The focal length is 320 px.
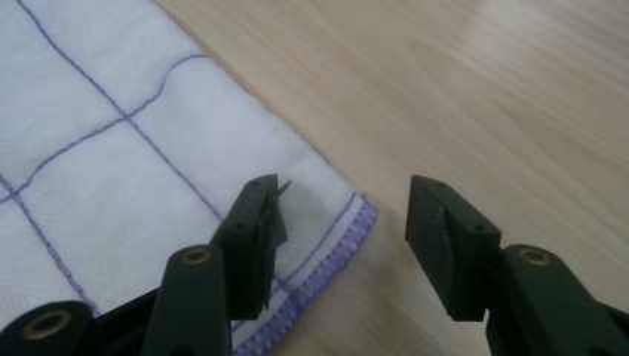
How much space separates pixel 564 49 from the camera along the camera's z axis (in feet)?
0.472

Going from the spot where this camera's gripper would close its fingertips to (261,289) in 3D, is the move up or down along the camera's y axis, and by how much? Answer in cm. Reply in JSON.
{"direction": "down", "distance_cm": 1.9}

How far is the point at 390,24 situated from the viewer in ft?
0.491

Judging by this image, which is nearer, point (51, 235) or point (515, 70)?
point (51, 235)

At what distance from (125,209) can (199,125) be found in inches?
1.77

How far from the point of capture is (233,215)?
0.076 metres

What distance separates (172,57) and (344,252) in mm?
113

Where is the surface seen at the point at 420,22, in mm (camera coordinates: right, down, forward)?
(50, -72, 150)

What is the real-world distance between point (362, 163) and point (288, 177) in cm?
3.6

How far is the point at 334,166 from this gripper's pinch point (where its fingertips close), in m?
0.017

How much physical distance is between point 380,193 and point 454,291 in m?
0.054

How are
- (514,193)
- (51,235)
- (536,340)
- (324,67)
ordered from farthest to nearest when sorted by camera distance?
(324,67) → (514,193) → (51,235) → (536,340)

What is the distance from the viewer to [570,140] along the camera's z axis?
12.8cm

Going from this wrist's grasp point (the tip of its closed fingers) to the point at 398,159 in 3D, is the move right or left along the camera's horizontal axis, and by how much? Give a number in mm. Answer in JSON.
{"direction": "right", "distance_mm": 24}

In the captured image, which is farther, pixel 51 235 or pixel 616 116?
pixel 616 116

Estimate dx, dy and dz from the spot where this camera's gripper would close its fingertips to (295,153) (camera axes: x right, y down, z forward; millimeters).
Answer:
(-15, -15, 4)

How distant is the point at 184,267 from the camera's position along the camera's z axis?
62 millimetres

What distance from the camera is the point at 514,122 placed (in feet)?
0.432

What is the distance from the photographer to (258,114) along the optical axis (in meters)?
0.130

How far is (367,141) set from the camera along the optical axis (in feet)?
0.424

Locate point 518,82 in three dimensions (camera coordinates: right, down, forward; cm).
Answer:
(8.8, -4.1, 13.8)

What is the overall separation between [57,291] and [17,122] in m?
0.084

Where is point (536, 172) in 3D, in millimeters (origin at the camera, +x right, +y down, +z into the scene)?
(86, -2, 124)

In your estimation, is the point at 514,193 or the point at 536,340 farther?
the point at 514,193

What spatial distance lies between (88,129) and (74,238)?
5.5 centimetres

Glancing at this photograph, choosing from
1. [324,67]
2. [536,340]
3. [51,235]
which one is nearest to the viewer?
[536,340]

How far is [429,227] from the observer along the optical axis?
0.085m
